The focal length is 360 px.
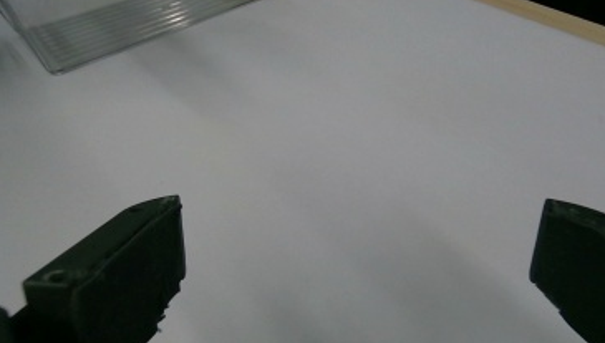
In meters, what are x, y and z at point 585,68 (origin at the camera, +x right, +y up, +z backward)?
(0.238, 0.086, -0.289)

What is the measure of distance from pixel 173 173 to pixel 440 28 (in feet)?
0.91

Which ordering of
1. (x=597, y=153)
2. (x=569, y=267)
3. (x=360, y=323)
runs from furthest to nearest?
(x=597, y=153), (x=360, y=323), (x=569, y=267)

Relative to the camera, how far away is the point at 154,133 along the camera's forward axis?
0.26 m

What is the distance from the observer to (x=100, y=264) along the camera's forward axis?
63 millimetres

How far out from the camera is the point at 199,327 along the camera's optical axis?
0.548ft

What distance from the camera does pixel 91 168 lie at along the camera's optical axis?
0.776ft

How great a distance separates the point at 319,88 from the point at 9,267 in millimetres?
221

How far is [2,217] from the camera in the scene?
21.5 centimetres

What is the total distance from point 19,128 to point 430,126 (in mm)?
291

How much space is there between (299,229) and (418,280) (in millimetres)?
68

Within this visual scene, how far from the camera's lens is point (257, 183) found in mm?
222

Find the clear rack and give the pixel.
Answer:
[135, 20]

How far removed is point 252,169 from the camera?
0.23m

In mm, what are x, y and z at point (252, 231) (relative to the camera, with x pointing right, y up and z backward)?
(-27, -33, -199)

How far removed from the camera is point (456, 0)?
0.38 meters

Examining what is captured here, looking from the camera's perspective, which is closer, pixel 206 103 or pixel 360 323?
pixel 360 323

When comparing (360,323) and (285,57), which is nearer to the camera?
(360,323)
